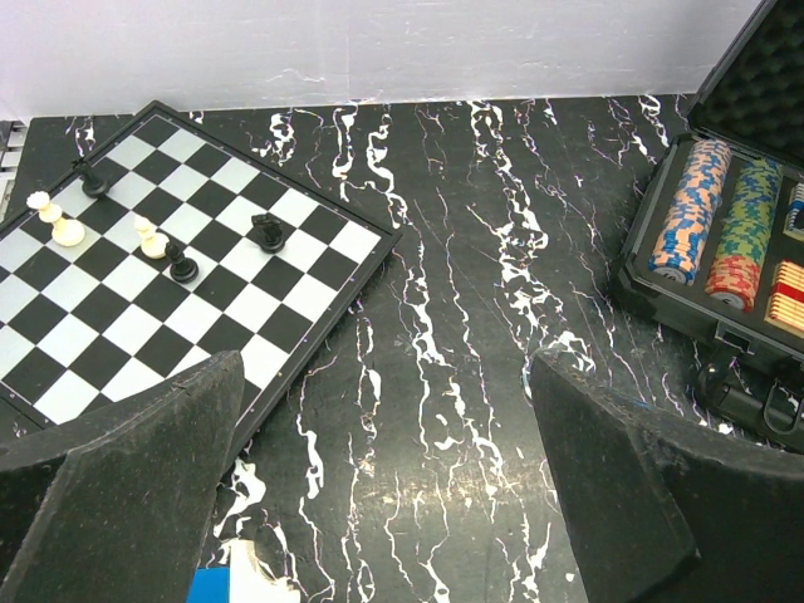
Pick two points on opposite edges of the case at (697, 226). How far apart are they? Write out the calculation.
True span ≈ 14.6 cm
Opposite edges: (632, 226), (784, 226)
Span in pixels = 784 − 632 = 152 px
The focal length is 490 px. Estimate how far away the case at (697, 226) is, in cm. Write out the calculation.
Depth = focal length × true span / span in pixels = 490 × 14.6 / 152 = 47.1 cm
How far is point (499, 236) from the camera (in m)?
0.503
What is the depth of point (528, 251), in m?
0.497
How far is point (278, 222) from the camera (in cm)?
43.5
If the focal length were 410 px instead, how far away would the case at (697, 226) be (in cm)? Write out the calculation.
Depth = focal length × true span / span in pixels = 410 × 14.6 / 152 = 39.4 cm
